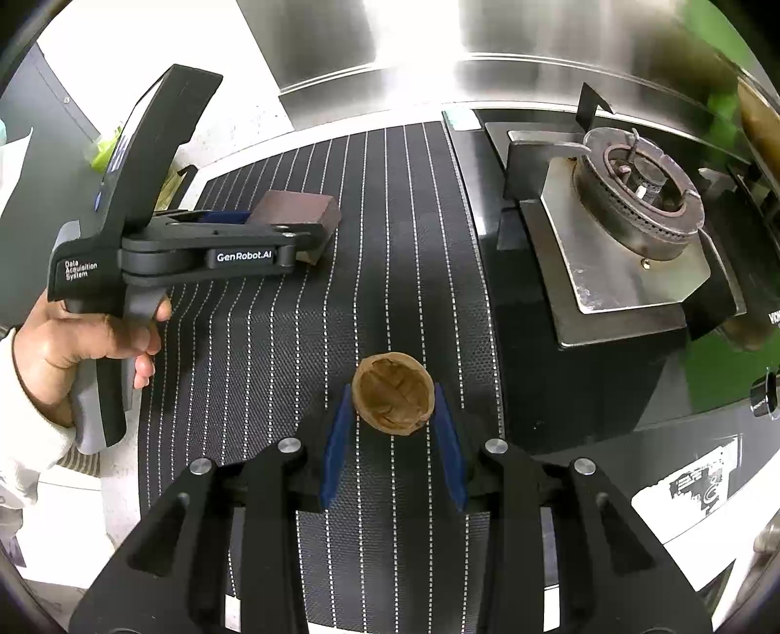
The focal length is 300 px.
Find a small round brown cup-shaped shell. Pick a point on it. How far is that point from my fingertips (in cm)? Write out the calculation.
Where the fingertips would meet: pixel (392, 398), depth ≈ 12.9 cm
Small round brown cup-shaped shell: pixel (391, 384), depth ≈ 12.4 cm
Forward = object depth − fingertip depth = 12.4 − 12.9 = -0.5 cm
Right of the fingertips ≈ -0.1 cm
Down from the fingertips ≈ -0.8 cm
Straight-line distance = √(forward² + right² + down²) = √((-0.5)² + (-0.1)² + (-0.8)²) = 0.9 cm
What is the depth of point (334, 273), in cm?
20.8
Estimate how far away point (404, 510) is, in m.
0.141
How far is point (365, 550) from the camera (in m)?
0.134
